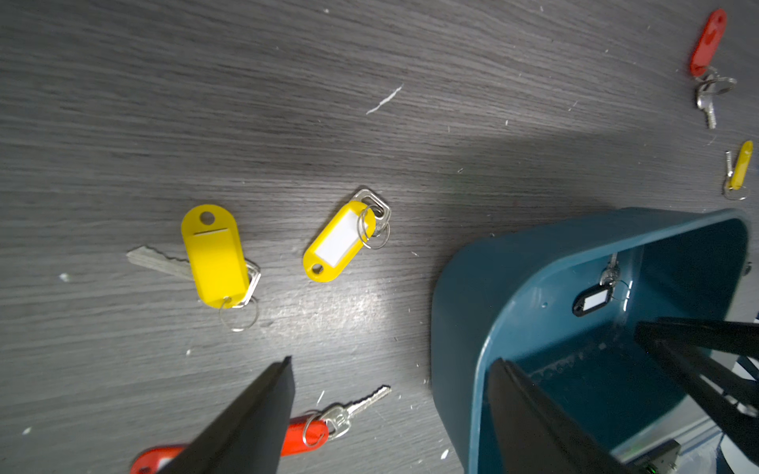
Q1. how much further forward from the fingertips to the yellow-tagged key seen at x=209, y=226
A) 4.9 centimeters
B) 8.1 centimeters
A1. A) 4.9 centimeters

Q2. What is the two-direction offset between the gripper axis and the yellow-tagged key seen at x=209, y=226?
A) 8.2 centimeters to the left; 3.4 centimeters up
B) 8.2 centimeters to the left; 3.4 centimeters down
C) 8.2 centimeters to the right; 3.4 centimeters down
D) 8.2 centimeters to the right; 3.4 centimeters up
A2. A) 8.2 centimeters to the left; 3.4 centimeters up

